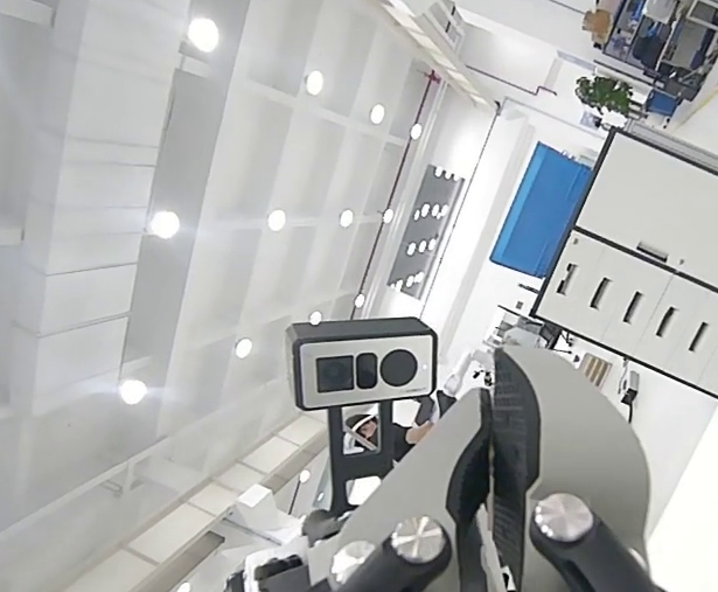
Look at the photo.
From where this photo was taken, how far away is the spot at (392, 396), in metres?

0.26

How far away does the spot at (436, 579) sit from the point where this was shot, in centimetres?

8

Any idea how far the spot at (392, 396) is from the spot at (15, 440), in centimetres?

422

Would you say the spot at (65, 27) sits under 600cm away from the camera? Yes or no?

yes

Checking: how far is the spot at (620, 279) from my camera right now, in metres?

1.90

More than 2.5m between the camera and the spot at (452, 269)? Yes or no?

yes

